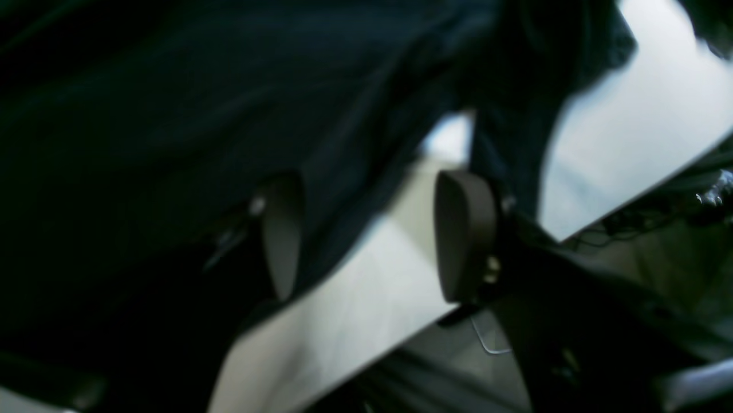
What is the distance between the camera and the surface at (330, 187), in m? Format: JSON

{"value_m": 0.188}

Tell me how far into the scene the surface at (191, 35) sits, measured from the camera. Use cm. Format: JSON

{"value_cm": 17.0}

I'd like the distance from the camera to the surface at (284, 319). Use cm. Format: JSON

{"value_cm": 16.1}

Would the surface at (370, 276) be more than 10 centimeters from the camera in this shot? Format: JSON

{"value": true}

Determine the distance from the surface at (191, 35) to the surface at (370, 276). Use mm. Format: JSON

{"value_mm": 169}

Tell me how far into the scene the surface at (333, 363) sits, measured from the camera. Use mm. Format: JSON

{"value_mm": 168}

